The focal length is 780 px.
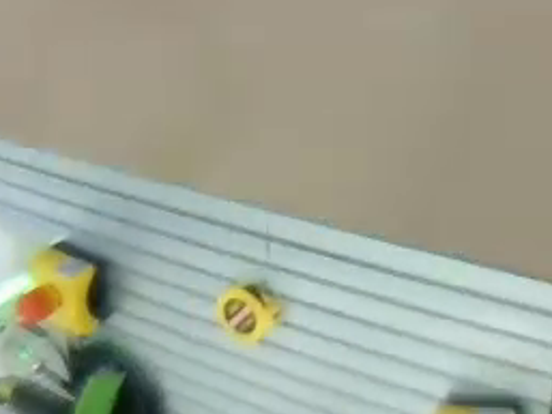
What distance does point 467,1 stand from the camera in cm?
41.6

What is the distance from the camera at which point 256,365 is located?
2.657 feet

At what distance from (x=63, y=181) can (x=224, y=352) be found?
0.265m

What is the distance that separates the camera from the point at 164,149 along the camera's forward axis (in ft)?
1.881

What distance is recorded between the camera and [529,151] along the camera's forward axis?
42.8 cm

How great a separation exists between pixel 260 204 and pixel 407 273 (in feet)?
0.604

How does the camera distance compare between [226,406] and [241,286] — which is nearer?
[241,286]

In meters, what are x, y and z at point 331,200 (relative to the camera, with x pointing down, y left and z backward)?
(-0.004, -0.037, -0.512)

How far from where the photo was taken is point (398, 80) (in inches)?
17.95

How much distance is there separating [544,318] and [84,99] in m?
0.412

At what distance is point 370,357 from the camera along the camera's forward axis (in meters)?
0.726

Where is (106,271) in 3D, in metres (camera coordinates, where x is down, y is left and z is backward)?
(0.075, 0.196, -0.885)

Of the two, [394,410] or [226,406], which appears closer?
[394,410]

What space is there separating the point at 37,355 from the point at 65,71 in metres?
0.474

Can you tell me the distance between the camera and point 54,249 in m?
0.918

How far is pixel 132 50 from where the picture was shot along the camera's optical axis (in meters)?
0.558

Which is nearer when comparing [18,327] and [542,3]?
[542,3]

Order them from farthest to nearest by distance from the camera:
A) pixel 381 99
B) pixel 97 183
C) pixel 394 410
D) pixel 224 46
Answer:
pixel 97 183
pixel 394 410
pixel 224 46
pixel 381 99

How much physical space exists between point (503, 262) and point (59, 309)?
21.71 inches

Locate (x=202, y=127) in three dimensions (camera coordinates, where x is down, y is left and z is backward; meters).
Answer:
(-0.056, 0.052, -0.547)

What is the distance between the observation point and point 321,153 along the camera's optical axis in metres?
0.503

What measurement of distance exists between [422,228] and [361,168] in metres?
0.054

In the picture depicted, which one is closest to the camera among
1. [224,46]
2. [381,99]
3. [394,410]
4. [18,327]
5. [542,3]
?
[542,3]
